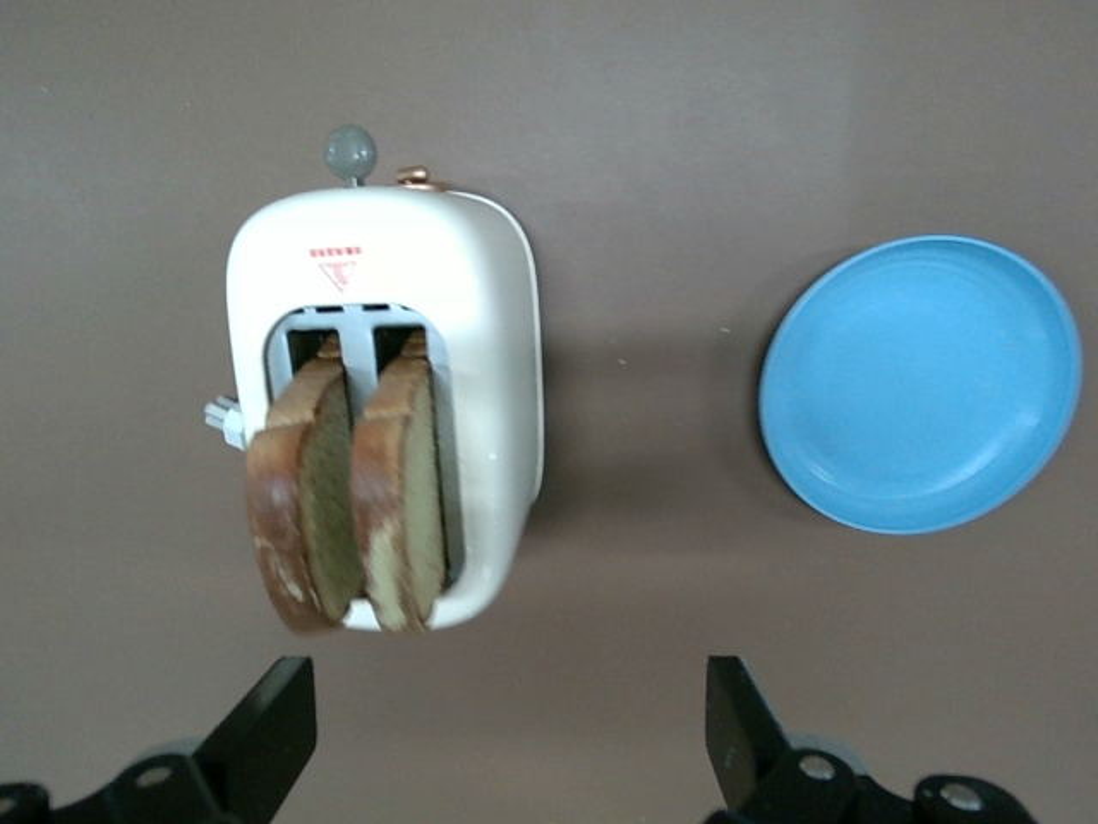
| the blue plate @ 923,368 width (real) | 19.8 cm |
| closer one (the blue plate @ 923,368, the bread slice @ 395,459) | the bread slice |
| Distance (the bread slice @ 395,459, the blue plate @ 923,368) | 36.4 cm |
